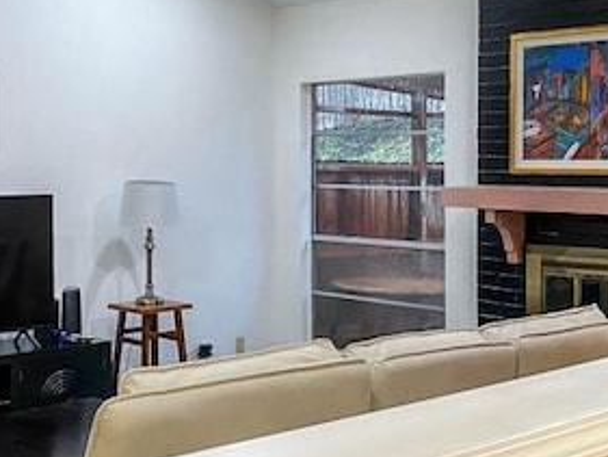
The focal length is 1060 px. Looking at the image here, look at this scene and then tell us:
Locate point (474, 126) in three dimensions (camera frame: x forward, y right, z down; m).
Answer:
(5.89, 0.93, -0.56)

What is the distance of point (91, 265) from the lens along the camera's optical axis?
606 cm

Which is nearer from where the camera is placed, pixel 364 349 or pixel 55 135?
pixel 364 349

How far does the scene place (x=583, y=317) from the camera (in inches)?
127

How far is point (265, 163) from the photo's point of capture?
7.07 metres

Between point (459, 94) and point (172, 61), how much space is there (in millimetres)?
1764

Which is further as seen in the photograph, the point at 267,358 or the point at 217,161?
the point at 217,161

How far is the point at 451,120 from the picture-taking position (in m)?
6.03

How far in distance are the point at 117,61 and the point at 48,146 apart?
0.70m

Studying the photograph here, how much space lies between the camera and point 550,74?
17.7ft

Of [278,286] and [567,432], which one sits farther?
[278,286]

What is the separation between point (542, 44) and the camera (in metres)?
5.42

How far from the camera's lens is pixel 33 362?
5265mm

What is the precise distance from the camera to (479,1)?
5748 mm

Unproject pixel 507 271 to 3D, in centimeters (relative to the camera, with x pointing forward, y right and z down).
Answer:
(569, 107, 23)

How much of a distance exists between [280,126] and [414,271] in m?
1.44

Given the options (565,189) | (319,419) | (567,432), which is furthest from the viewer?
(565,189)

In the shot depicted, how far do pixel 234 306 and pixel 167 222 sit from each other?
1.06 m

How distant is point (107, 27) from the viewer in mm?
6107

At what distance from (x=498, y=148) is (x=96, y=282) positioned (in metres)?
2.38

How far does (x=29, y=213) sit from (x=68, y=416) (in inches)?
70.2

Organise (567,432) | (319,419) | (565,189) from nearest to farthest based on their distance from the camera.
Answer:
(567,432) → (319,419) → (565,189)

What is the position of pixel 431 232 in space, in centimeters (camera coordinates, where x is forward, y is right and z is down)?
(628, 74, 2)
